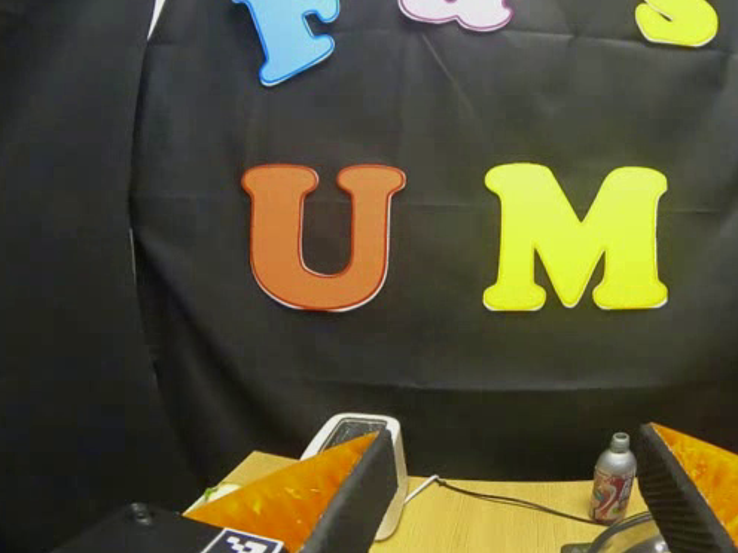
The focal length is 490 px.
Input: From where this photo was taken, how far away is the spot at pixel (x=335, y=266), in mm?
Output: 811 mm
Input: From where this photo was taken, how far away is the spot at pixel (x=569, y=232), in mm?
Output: 713 mm
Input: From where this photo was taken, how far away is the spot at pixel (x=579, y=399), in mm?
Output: 756 mm
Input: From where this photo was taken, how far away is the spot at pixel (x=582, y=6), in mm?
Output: 639 mm
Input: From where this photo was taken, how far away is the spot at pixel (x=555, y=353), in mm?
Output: 755 mm
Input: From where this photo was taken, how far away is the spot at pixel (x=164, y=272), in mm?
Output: 880 mm
